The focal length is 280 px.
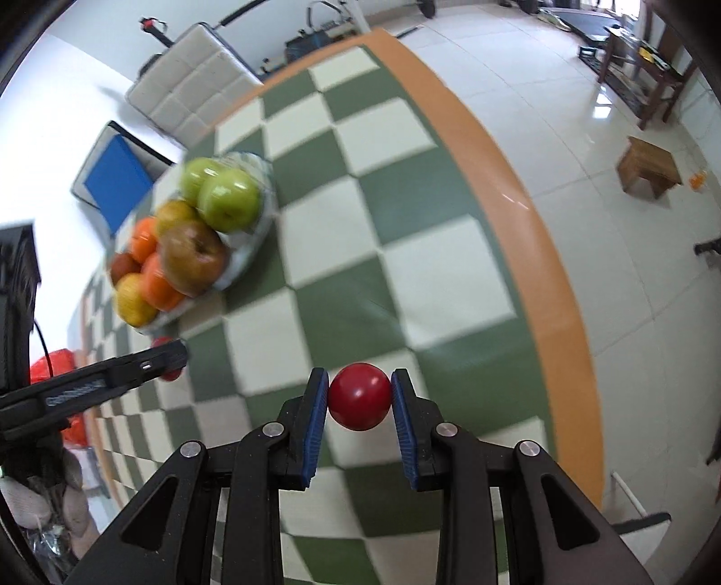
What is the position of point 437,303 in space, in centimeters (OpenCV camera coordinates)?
(5.3, -0.1, 18.3)

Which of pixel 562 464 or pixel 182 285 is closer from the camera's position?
pixel 562 464

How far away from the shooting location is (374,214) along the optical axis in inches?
8.14

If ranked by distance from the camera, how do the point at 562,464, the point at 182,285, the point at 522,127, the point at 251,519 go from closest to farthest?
the point at 251,519, the point at 562,464, the point at 182,285, the point at 522,127

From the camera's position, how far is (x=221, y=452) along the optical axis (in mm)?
65

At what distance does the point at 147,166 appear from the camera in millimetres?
756

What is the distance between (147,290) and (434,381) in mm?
275

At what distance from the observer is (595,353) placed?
2.182 ft

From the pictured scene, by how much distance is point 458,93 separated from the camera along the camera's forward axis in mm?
939

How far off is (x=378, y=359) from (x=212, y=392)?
0.176 m

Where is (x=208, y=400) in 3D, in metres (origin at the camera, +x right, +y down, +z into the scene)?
(-0.153, 0.098, 0.242)

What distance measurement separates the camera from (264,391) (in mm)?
220

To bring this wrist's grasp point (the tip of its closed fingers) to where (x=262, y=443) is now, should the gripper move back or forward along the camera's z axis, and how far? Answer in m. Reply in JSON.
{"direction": "back", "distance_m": 0.063}

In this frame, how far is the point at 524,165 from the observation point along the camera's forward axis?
2.683ft

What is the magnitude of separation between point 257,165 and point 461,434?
10.28 inches

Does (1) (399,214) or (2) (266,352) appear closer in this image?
(1) (399,214)

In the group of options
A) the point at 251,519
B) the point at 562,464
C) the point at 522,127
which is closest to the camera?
the point at 251,519

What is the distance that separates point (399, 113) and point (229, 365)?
0.932 feet

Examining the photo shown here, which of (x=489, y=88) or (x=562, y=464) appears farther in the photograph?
(x=489, y=88)

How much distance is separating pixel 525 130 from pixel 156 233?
49.34 inches

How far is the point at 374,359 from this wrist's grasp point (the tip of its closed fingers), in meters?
0.064

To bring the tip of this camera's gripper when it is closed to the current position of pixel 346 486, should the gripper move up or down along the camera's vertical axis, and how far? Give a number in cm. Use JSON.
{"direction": "down", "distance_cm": 10.6}

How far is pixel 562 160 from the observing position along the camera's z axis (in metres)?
0.762

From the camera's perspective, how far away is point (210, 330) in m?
0.250

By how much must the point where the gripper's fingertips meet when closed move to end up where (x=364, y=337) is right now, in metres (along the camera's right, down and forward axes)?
(0.003, -0.013, 0.068)

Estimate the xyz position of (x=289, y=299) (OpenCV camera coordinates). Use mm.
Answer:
(-56, -4, 222)

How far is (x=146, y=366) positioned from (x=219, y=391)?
0.100m
